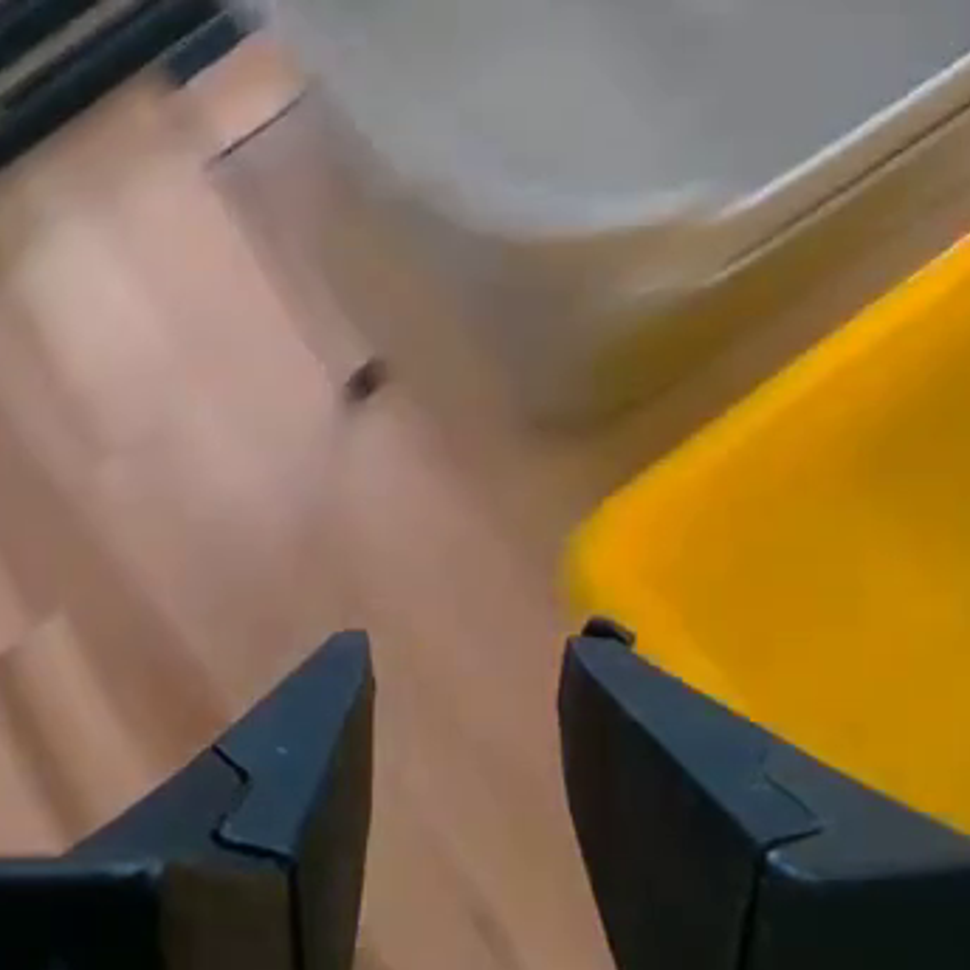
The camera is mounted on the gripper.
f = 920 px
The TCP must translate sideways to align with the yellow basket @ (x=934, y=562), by 11 centimetres right.
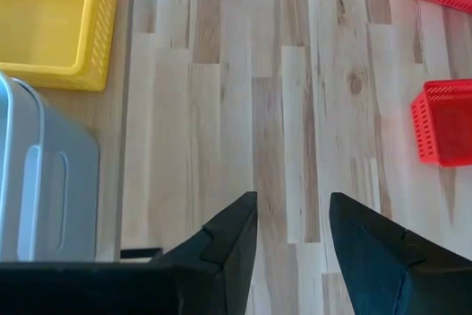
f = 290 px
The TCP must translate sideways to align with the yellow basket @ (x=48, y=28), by 21 centimetres left.
